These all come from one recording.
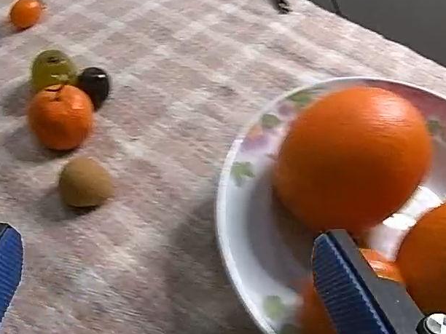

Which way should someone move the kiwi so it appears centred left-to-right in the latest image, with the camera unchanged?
right

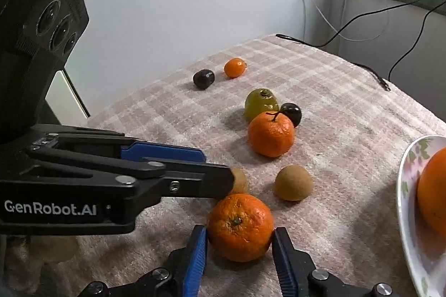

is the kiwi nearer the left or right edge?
right

